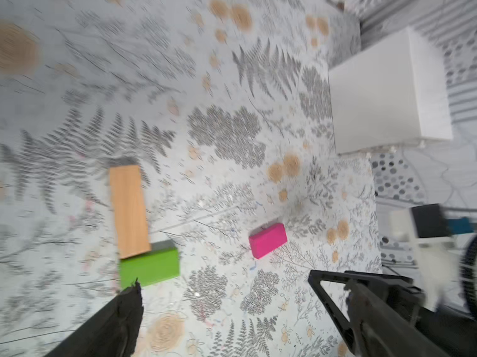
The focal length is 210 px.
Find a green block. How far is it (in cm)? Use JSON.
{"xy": [149, 267], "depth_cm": 22.9}
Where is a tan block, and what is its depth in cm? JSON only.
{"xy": [129, 211], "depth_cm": 22.3}
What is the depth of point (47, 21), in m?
0.21
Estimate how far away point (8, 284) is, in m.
0.18
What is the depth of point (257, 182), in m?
0.33
